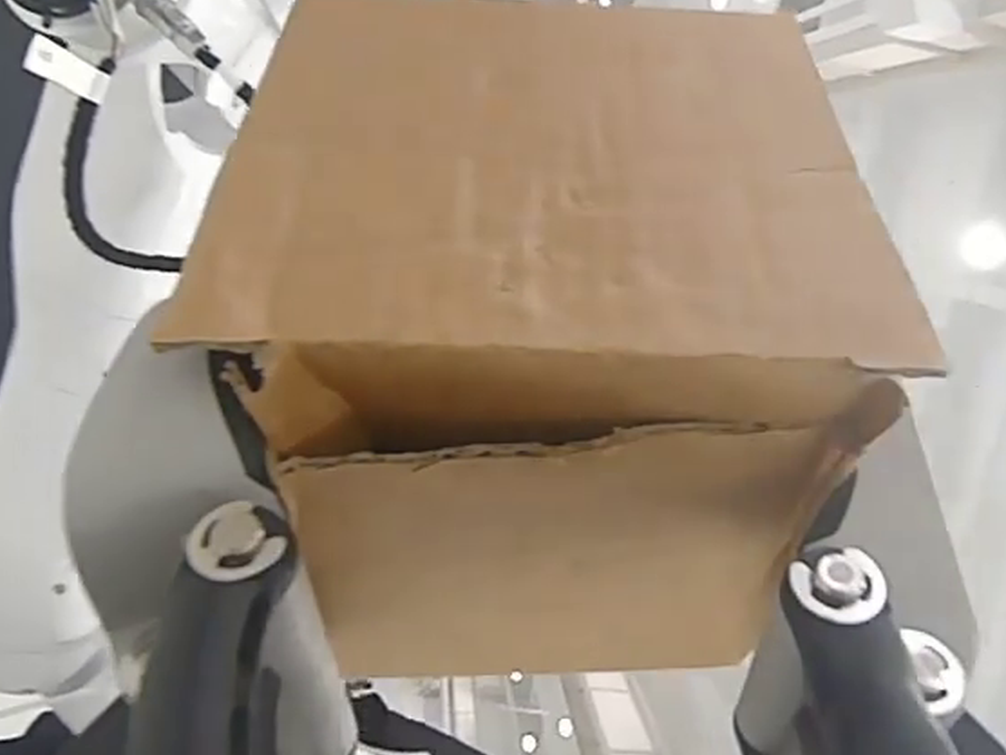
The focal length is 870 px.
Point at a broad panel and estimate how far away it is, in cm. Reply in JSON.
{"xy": [534, 198], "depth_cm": 10.8}
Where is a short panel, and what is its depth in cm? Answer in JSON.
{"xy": [543, 560], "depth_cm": 11.6}
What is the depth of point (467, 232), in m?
0.103
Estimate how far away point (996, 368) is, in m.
5.975
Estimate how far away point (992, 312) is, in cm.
608.4
